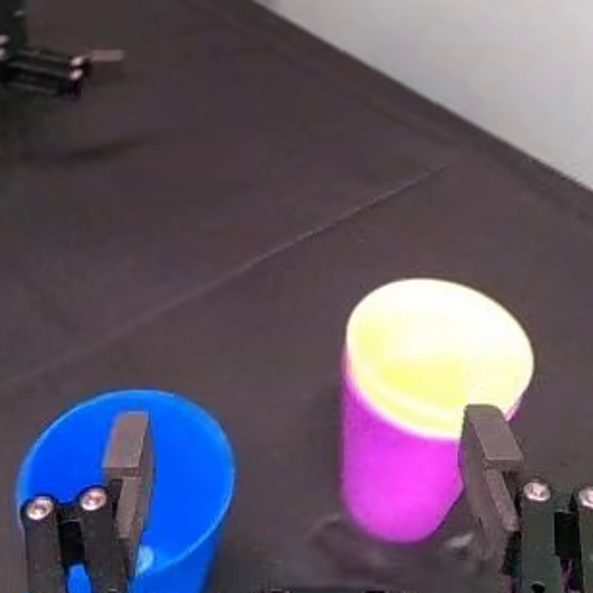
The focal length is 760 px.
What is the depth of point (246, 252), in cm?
44.4
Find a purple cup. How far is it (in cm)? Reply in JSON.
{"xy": [395, 468], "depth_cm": 26.9}
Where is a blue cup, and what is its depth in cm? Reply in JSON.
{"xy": [190, 485], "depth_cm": 26.6}
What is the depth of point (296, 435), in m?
0.344
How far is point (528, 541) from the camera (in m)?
0.145
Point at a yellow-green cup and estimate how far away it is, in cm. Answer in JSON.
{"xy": [437, 352], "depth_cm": 27.0}
